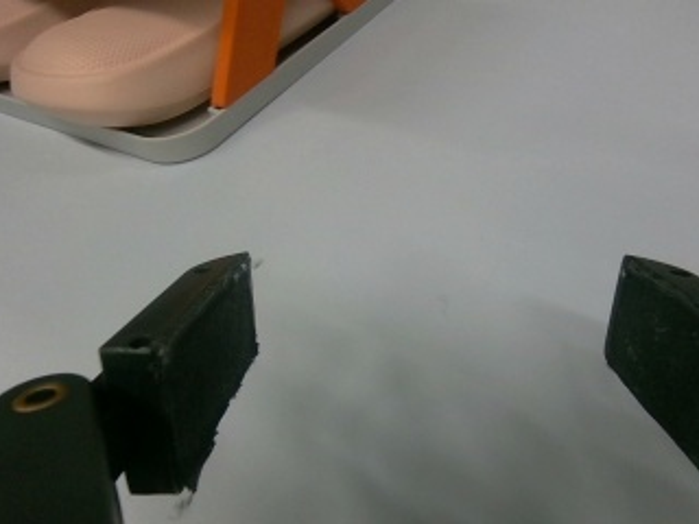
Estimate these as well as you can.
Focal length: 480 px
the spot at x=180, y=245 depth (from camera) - 17.9 centimeters
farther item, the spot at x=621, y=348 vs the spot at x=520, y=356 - The spot at x=520, y=356
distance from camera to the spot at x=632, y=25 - 24.7 centimeters
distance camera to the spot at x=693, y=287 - 7.8 centimeters
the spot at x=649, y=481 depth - 10.4 centimeters
